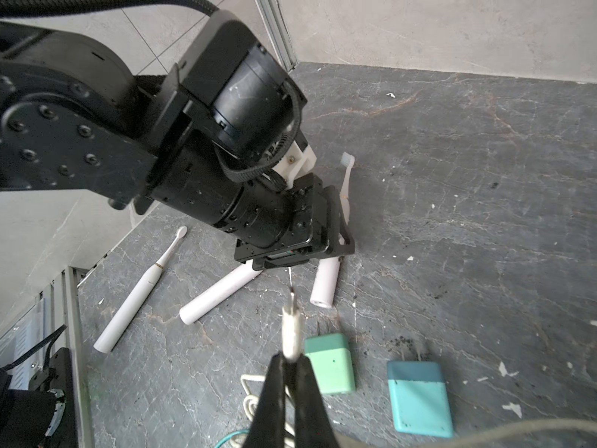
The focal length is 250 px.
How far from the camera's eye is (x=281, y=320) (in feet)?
0.974

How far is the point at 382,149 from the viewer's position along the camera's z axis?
14.80 inches

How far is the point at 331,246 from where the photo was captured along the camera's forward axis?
0.208 m

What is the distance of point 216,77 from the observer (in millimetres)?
127

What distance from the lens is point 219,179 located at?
0.162 m

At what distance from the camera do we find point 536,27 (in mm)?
317

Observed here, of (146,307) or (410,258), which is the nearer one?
(410,258)

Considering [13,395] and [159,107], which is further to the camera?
[13,395]

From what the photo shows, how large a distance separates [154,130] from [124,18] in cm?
51.1

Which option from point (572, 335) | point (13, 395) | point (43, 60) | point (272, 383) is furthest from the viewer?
point (13, 395)

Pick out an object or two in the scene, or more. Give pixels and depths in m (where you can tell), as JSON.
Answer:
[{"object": "white plug", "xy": [291, 329]}, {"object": "green charger", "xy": [329, 362], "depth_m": 0.230}]

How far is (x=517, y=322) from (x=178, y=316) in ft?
1.280

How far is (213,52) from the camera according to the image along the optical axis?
0.121 meters

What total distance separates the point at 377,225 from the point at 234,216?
0.199 metres

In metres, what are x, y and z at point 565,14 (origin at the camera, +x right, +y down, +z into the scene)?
(0.304, -0.223, 0.295)

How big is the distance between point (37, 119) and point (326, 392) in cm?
25.2

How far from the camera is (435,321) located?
0.239 metres

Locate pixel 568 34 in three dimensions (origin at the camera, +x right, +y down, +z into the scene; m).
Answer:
(0.317, -0.207, 0.303)
